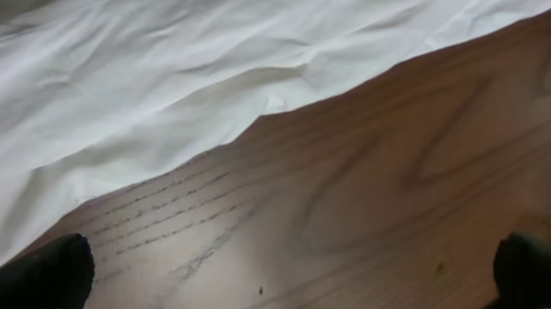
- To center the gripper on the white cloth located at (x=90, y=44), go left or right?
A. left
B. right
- A. left
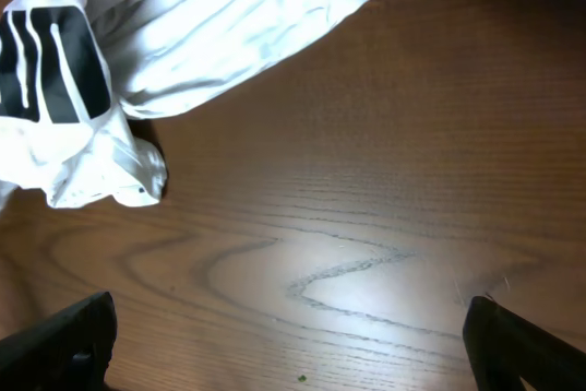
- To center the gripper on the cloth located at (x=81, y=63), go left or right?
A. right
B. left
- B. left
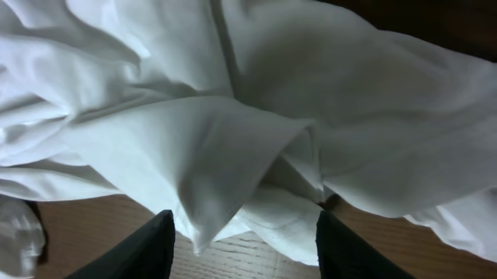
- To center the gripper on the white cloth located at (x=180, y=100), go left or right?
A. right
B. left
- B. left
